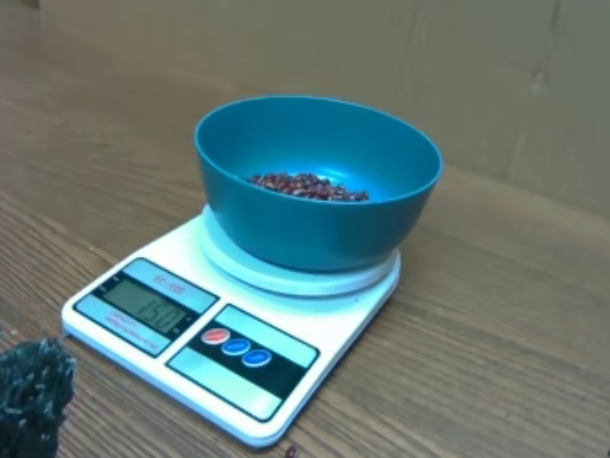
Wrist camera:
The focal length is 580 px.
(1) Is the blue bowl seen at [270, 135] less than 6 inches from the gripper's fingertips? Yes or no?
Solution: no
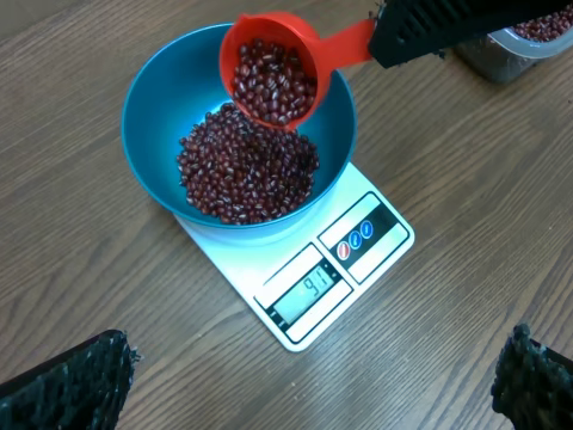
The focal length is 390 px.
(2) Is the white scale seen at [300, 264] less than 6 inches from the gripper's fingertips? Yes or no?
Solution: no
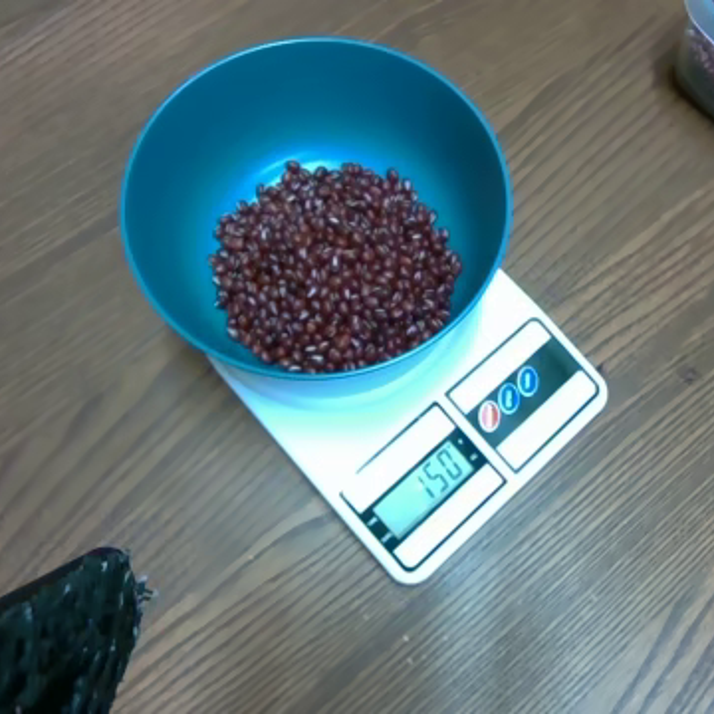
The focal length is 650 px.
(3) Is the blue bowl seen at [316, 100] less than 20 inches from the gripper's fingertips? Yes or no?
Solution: yes
